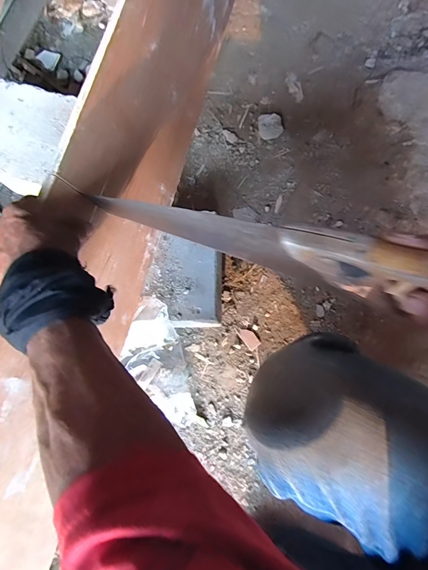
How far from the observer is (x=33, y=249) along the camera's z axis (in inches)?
11.92

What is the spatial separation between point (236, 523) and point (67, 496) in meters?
0.098

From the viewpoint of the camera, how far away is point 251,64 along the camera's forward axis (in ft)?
2.450

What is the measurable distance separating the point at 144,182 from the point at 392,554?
526mm

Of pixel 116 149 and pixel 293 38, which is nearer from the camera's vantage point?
pixel 116 149

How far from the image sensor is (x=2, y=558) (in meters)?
0.409

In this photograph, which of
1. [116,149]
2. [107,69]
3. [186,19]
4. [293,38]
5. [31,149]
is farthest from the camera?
[293,38]

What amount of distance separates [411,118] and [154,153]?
1.671 ft

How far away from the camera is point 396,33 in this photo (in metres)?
0.759

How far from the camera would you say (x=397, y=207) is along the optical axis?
2.050 ft

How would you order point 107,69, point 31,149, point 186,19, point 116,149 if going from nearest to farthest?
point 107,69 < point 116,149 < point 186,19 < point 31,149

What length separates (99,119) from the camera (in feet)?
1.308

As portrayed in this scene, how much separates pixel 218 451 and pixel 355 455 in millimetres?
442

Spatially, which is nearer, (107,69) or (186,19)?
(107,69)

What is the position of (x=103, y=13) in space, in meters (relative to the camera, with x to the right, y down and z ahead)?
(-0.274, -0.676, 0.819)

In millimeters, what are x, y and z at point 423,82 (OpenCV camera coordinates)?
(417, -403, 656)

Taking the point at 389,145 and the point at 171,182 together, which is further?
the point at 389,145

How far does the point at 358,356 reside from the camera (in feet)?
0.983

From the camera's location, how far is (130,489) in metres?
0.181

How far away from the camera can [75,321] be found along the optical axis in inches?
10.65

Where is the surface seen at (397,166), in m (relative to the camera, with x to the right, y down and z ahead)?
(0.355, -0.230, 0.636)

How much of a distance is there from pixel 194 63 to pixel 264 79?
226 mm

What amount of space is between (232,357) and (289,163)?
42.9 cm
